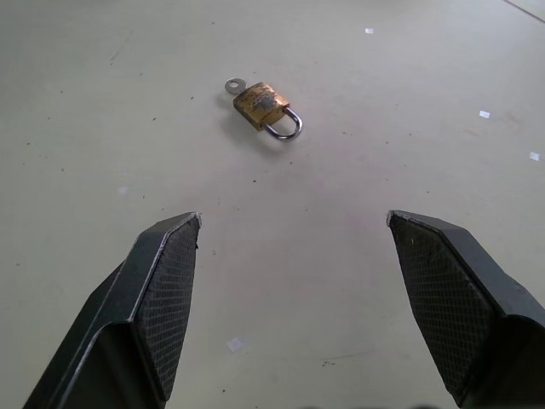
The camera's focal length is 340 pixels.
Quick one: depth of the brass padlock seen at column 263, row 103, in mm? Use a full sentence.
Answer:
The estimated depth of the brass padlock seen at column 263, row 103 from the camera is 173 millimeters.
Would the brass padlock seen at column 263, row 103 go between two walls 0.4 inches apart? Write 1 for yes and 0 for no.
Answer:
0
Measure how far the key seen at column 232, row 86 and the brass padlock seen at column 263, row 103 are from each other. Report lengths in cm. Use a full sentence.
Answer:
The real-world distance between the key seen at column 232, row 86 and the brass padlock seen at column 263, row 103 is approximately 3.1 centimeters.
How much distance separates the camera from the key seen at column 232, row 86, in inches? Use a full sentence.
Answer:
The key seen at column 232, row 86 has a depth from the camera of 7.6 inches.
